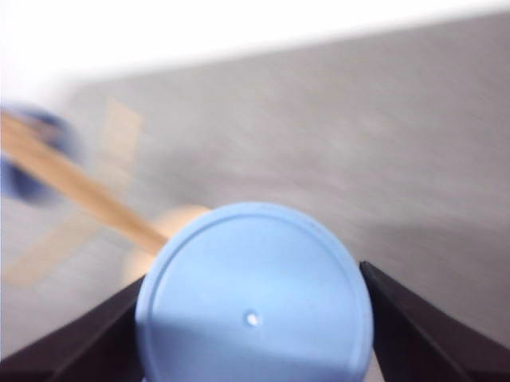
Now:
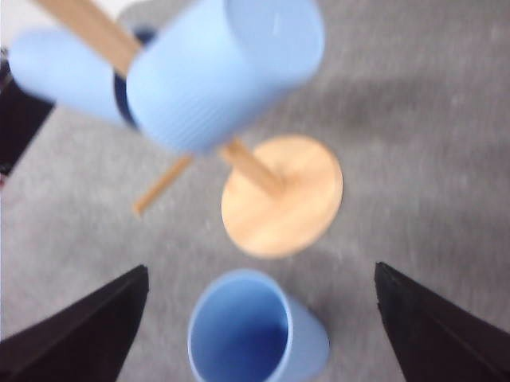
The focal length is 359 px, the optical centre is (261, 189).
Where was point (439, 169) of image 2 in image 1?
hidden
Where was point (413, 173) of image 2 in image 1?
hidden
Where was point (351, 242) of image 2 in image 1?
hidden
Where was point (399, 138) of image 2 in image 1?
hidden
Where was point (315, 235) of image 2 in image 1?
hidden
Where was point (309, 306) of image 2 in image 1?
out of view
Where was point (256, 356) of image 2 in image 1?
out of view
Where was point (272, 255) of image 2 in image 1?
hidden
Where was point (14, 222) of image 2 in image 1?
out of view
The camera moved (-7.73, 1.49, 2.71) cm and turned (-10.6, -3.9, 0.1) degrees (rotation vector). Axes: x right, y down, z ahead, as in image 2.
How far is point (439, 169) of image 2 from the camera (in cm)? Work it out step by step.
Same point in image 1: hidden, so can't triangulate
Depth ≈ 33.9 cm
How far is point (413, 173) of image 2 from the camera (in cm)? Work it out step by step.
Same point in image 1: hidden, so can't triangulate
Depth ≈ 35.0 cm
